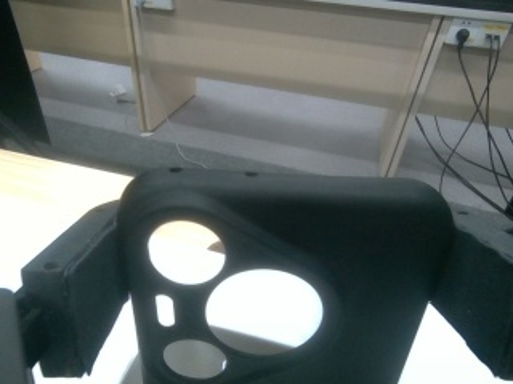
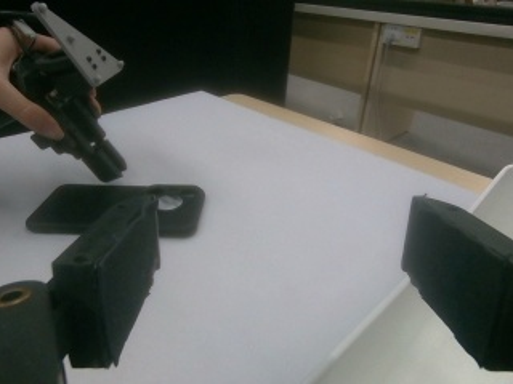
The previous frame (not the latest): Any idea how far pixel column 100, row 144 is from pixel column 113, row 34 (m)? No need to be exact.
0.5 m.

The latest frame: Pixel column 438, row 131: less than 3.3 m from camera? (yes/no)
Yes.

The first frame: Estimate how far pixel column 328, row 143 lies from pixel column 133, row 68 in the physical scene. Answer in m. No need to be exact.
1.0 m.

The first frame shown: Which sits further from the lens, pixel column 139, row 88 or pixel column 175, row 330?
Pixel column 139, row 88.

